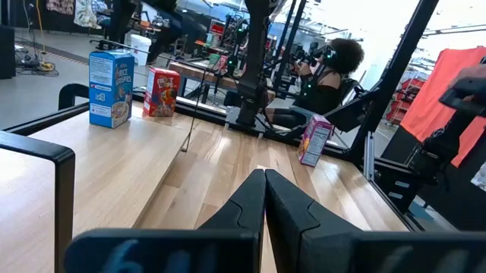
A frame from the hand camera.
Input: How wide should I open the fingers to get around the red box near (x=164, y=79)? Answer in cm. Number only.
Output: 8
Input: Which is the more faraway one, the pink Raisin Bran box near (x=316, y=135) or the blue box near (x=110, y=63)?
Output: pink Raisin Bran box
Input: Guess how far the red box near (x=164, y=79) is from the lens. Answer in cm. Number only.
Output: 64
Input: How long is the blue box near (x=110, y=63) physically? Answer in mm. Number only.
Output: 127
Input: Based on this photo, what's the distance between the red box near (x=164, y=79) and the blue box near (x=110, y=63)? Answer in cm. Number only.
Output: 25
